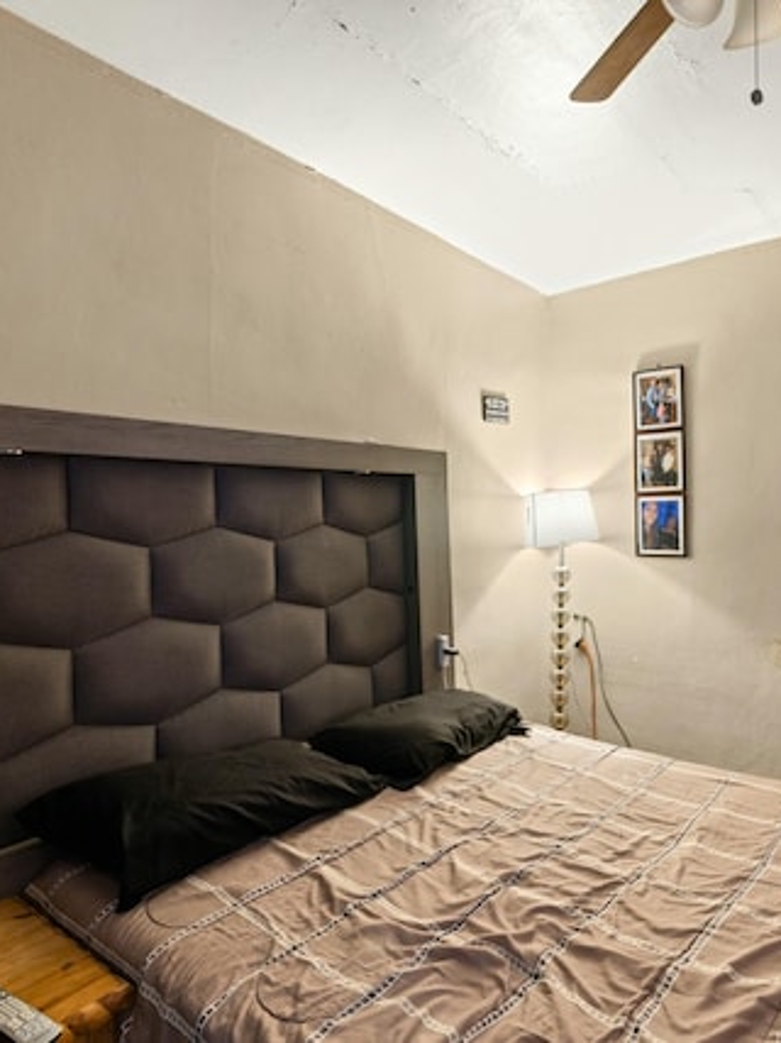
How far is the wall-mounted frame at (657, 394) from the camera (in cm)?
309.8
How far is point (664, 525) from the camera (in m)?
3.10
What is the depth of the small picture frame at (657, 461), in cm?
309.9
